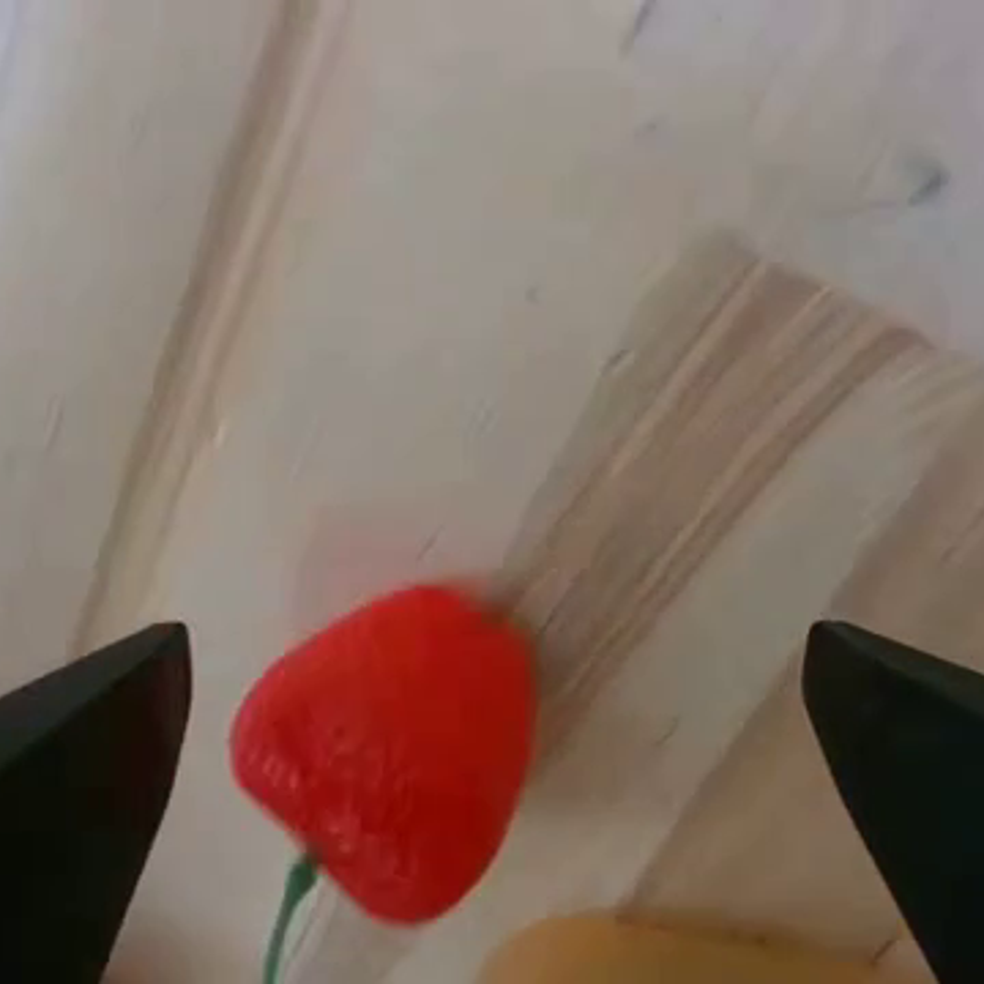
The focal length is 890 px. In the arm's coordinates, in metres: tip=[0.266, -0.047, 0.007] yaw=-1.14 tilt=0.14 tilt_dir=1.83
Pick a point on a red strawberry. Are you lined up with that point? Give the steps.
Red strawberry: at (389, 714)
Where the gripper would land: (513, 578)
Gap right in the image ≈ -0.015 m
Gap up in the image ≈ -0.008 m
Image right, in the arm's axes = (cos(yaw), sin(yaw)) = (cos(-1.14), sin(-1.14)) = (0.418, -0.909)
Image up, in the arm's axes = (-sin(yaw), cos(yaw)) = (0.909, 0.418)
Move = gap right × image right + gap up × image up = -0.015 × (0.418, -0.909) + (-0.008) × (0.909, 0.418) = (-0.014, 0.010) m
Goal = tip + move = (0.266, -0.047) + (-0.014, 0.010) = (0.252, -0.037) m
Distance to move = √((-0.014)² + 0.010²) = 0.017 m
Lined up (within 0.02 m)? 0.017 < 0.02, so yes
